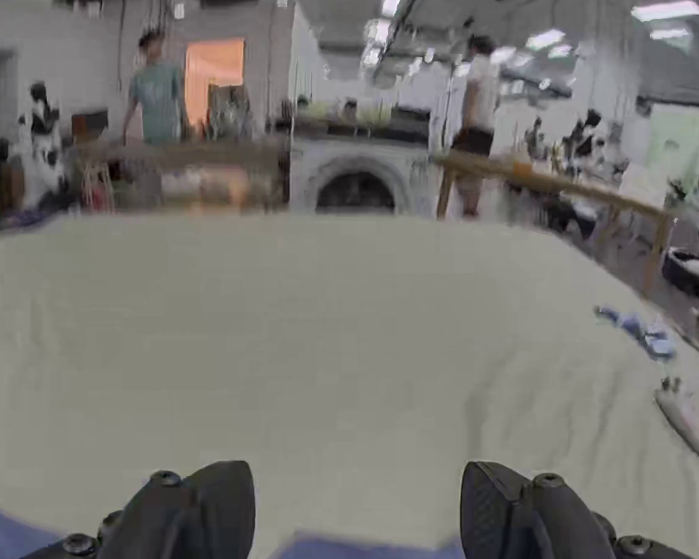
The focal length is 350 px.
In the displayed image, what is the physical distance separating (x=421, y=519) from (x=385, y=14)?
8.514 metres

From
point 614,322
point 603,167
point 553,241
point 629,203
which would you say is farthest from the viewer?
point 603,167

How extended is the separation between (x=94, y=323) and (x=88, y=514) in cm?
31.3

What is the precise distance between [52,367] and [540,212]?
4.820 meters

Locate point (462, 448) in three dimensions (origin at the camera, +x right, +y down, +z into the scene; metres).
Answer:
(0.107, 0.158, 0.291)

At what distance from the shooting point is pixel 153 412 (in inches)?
11.98

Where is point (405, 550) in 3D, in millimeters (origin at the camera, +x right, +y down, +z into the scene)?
(41, 197, 200)

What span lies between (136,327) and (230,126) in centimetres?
138.4

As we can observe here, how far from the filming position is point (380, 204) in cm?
152.9

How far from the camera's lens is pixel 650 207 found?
146.9 cm

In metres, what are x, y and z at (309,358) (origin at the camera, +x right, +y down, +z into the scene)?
(-0.048, 0.093, 0.405)

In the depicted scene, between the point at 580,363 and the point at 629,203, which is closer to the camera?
the point at 580,363

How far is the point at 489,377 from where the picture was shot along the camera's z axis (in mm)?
382

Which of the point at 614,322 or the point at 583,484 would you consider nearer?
the point at 583,484

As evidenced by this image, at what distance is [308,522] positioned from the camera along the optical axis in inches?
8.76

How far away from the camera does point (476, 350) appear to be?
434mm

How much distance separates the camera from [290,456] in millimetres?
278

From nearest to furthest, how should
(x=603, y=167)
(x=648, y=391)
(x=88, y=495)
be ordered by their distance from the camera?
1. (x=88, y=495)
2. (x=648, y=391)
3. (x=603, y=167)

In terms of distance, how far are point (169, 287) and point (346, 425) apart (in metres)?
0.397

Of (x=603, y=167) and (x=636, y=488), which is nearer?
(x=636, y=488)

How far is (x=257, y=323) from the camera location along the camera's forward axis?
0.464 metres

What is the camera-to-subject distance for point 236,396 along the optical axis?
338 millimetres

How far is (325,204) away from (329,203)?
0.88 inches
